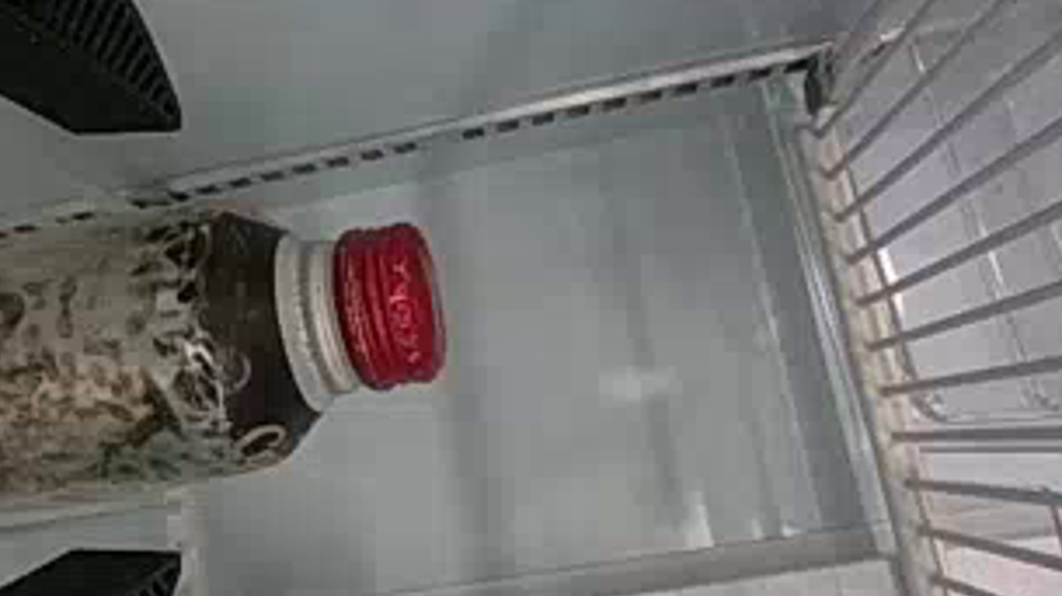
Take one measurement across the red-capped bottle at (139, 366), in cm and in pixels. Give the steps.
Real size ~ 5.8 cm
Opposite edges: (116, 223), (159, 485)
Size in pixels = sqrt((159 - 116)**2 + (485 - 223)**2) = 266 px
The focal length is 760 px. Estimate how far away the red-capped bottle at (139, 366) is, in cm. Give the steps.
Depth = focal length * real size / size in pixels = 760 * 5.8 / 266 = 16.6 cm
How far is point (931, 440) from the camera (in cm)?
24.5
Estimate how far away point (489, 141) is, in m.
0.311
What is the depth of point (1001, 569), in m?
0.225
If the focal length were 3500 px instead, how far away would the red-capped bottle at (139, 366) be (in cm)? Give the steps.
Depth = focal length * real size / size in pixels = 3500 * 5.8 / 266 = 76.3 cm
